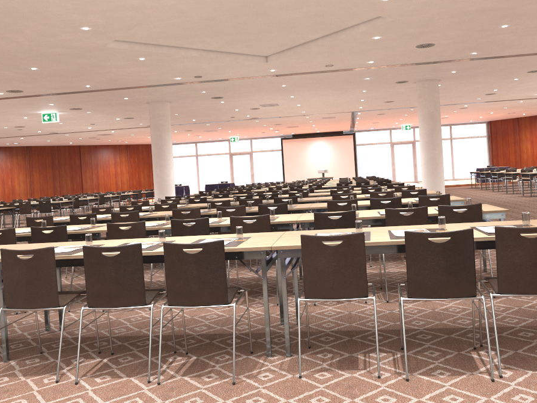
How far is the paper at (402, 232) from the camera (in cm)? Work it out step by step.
Endpoints: (392, 234), (431, 232)
Physical size ≈ 31.3 cm
Size in pixels = √((431 - 392)² + (234 - 232)²) = 39 px
Focal length ≈ 530 px
Depth = focal length · physical size / size in pixels = 530 · 31.3 / 39 = 425.4 cm
